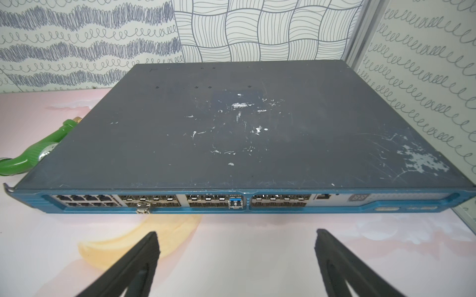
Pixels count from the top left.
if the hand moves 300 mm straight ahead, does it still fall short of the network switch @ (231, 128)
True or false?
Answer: False
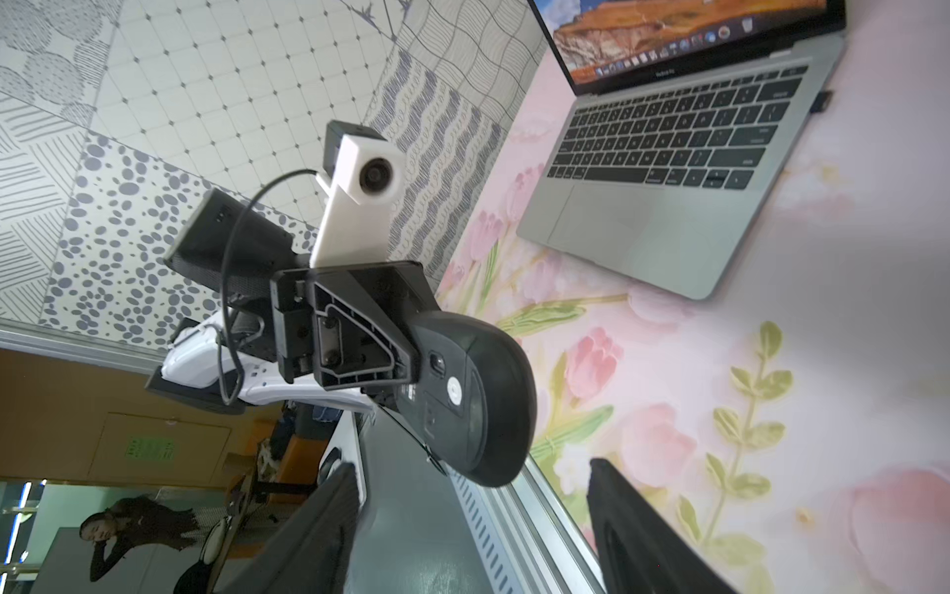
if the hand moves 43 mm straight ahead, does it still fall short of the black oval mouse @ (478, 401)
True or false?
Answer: False
